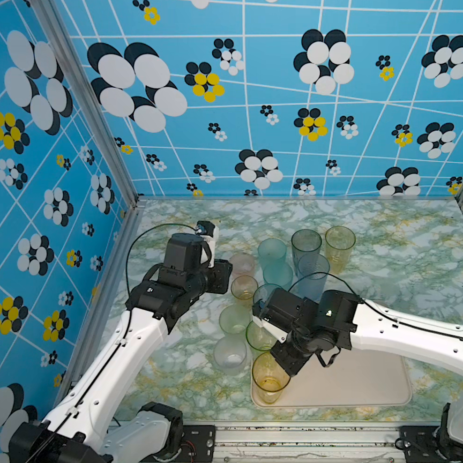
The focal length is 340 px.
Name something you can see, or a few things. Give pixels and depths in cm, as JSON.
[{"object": "grey tall glass", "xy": [304, 242], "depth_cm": 98.0}]
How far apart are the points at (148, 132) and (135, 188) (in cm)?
25.7
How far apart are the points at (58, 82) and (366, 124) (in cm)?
84.3
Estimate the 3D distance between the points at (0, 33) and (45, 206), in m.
0.360
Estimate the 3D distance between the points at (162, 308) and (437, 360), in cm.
40.0
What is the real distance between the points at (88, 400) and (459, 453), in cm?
64.1
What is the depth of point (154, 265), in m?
0.598
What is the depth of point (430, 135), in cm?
107.6
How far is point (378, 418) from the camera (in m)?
0.790
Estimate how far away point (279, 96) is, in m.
0.979
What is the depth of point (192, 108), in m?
1.011
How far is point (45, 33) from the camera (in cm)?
81.0
